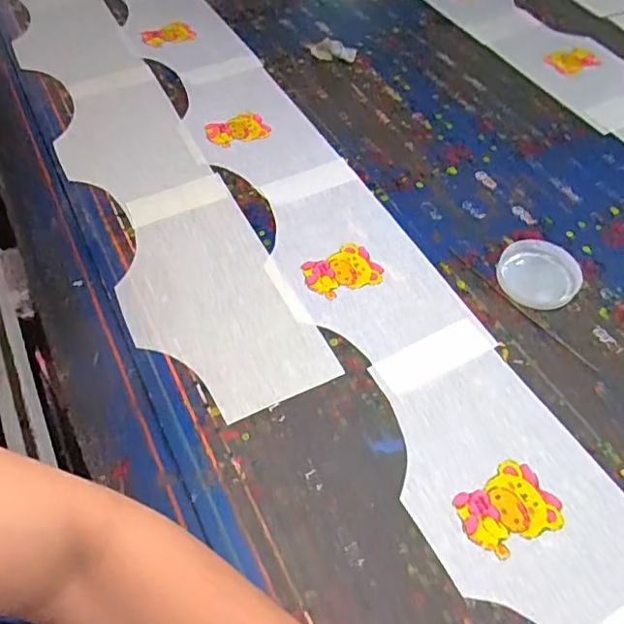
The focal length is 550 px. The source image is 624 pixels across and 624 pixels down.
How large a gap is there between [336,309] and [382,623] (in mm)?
313

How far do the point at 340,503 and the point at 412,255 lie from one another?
299mm

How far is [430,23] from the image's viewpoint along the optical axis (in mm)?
1002

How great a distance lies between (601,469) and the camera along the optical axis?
51.6cm

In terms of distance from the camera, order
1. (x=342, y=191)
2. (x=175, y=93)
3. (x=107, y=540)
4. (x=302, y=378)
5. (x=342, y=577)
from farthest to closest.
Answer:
(x=175, y=93), (x=342, y=191), (x=302, y=378), (x=342, y=577), (x=107, y=540)

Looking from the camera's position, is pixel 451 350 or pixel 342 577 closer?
pixel 342 577

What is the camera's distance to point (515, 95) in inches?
33.56

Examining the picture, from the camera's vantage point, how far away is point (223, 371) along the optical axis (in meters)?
0.577

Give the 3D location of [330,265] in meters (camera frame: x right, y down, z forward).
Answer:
(0.023, -0.056, 0.661)

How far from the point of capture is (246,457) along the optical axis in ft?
1.711

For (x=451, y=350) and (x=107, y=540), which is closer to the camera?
(x=107, y=540)

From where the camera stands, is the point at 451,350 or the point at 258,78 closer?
the point at 451,350

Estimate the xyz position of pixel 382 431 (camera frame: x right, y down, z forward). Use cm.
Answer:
(6.8, 11.6, 53.5)

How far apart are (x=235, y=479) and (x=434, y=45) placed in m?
0.812

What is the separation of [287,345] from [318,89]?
486 mm

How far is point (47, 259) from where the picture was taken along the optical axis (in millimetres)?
669

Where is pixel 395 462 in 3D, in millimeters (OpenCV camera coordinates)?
(78, 141, 516)

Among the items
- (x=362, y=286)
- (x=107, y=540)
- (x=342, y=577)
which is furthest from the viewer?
(x=362, y=286)

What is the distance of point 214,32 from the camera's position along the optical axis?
0.925 metres

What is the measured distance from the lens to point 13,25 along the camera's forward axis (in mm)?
984

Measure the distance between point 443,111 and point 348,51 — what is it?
19.6 centimetres

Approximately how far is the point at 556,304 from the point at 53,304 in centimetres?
58.2

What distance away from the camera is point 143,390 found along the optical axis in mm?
561
